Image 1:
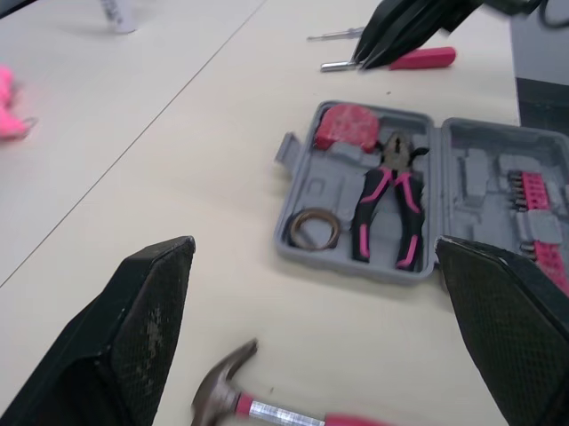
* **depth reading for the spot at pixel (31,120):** 40.2 cm.
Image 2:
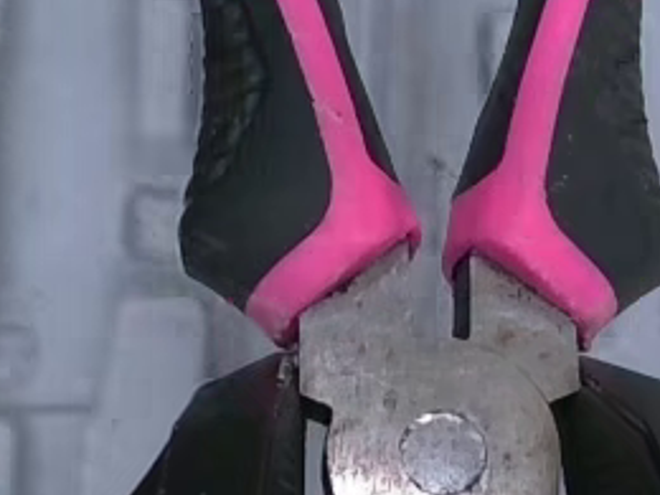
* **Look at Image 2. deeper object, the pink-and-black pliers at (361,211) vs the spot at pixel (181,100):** The spot at pixel (181,100).
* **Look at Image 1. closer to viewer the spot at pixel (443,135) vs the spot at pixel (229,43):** The spot at pixel (443,135).
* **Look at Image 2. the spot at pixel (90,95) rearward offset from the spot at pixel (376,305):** 9.1 cm.
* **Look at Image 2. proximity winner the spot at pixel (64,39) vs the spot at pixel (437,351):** The spot at pixel (437,351).
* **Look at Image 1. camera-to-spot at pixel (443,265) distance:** 10.0 cm.
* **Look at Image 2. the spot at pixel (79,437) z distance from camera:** 16.8 cm.
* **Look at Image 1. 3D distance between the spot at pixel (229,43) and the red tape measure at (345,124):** 26.6 cm.
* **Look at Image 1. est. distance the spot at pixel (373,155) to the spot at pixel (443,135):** 7.3 cm.
